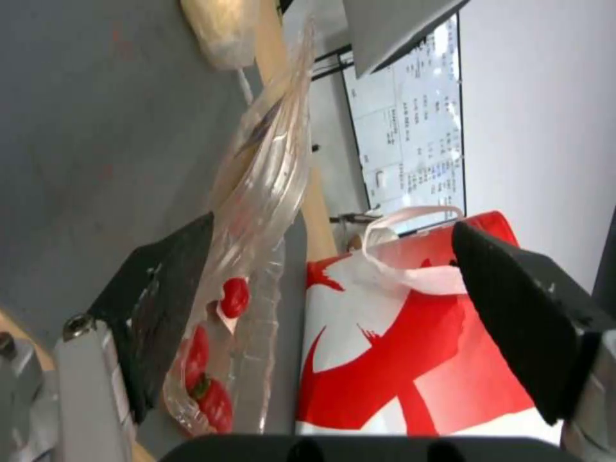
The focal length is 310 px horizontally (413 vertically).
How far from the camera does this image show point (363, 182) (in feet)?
11.52

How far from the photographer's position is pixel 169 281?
3.61 inches

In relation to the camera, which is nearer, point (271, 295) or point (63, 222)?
point (63, 222)

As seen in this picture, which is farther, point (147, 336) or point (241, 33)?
point (241, 33)

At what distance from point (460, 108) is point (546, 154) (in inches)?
34.61

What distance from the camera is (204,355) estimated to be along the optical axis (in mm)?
181

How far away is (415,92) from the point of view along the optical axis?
2733mm

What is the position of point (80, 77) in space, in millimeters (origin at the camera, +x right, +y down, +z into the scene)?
(-114, -59, 155)

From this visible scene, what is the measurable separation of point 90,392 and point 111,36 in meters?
0.17

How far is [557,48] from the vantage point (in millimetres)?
2419

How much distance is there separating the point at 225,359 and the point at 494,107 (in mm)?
3078

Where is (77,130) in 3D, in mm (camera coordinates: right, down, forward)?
(-111, -37, 150)

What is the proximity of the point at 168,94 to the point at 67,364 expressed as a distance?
0.640 feet

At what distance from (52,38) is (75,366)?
0.455 ft

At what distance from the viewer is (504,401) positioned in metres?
0.30

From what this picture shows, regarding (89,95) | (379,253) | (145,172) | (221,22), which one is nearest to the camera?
(89,95)

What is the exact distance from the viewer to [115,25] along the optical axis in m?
0.18

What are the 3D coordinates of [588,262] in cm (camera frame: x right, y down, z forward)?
(304.1, 23.1, 334.2)

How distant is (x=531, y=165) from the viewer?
287.7 cm

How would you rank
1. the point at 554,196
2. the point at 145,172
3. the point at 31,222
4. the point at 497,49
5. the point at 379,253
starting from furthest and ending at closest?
1. the point at 554,196
2. the point at 497,49
3. the point at 379,253
4. the point at 145,172
5. the point at 31,222

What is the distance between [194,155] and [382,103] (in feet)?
9.86

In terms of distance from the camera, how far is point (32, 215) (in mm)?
124

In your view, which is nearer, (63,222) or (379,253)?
(63,222)
